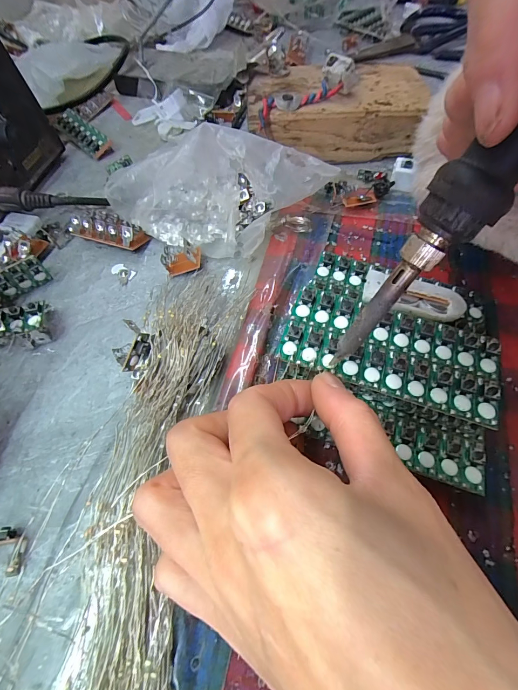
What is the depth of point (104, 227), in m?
0.21
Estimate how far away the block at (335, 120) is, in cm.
26.7
